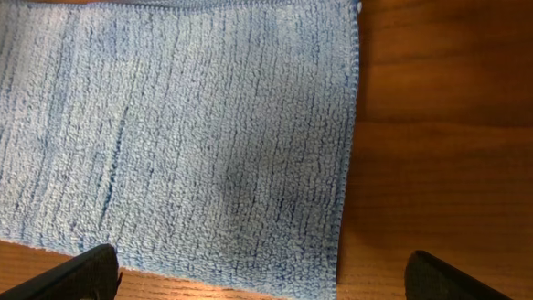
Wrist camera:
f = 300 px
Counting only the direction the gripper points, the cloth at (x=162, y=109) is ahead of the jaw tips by 9.5 cm.
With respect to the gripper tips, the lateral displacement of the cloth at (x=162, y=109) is 5.6 cm left.
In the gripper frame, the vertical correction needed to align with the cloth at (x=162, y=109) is 2.9 cm up.
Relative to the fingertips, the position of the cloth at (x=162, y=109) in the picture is higher.
